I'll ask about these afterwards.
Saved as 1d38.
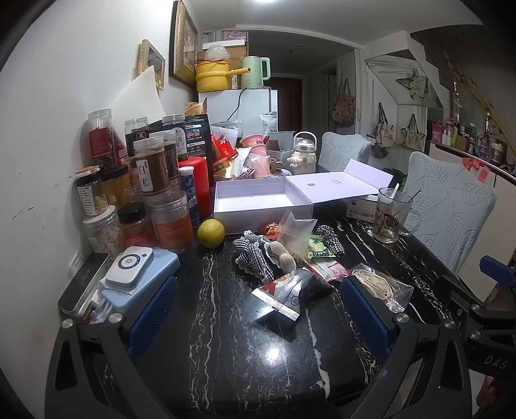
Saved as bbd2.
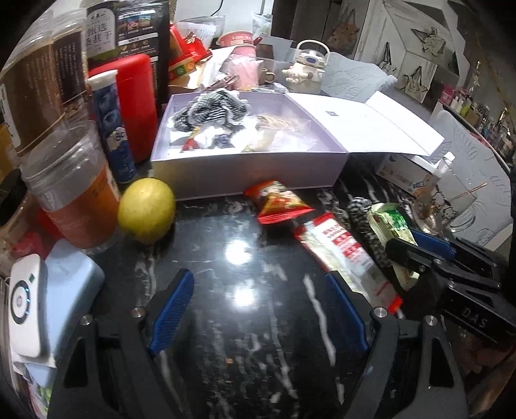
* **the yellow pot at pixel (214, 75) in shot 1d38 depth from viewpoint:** 964 mm
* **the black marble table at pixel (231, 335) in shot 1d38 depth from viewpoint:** 223 mm
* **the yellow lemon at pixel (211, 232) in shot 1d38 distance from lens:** 371 mm
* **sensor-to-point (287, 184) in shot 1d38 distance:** 606 mm
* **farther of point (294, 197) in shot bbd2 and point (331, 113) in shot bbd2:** point (331, 113) in shot bbd2
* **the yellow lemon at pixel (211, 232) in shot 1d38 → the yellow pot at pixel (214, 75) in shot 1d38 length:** 1094 mm
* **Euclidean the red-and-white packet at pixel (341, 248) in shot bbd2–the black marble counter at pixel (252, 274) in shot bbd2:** 95 mm
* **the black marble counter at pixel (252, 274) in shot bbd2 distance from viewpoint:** 172 mm
